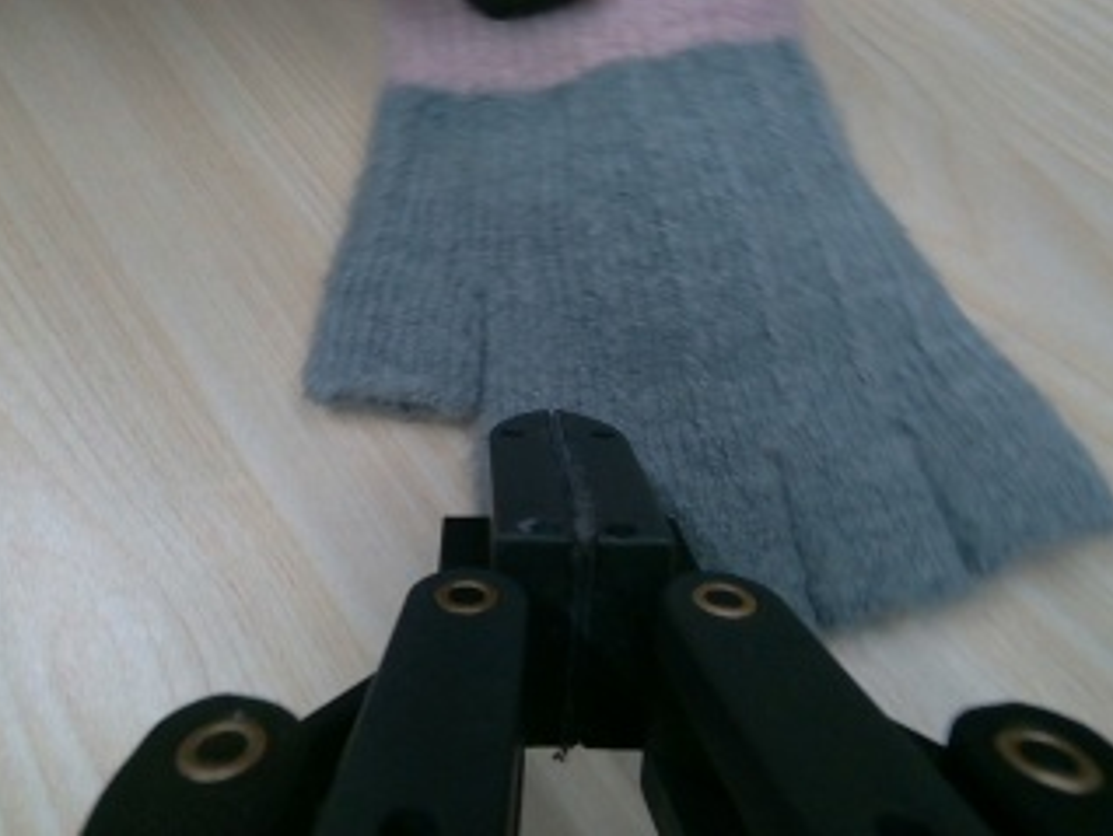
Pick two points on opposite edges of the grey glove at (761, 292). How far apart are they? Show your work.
True size ≈ 13.5 cm
Edge pixels: (377, 118), (1069, 432)
Size in the image = √((1069 − 377)² + (432 − 118)²) = 760 px
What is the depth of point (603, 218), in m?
0.132
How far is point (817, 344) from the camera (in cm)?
11.6
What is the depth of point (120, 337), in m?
0.135
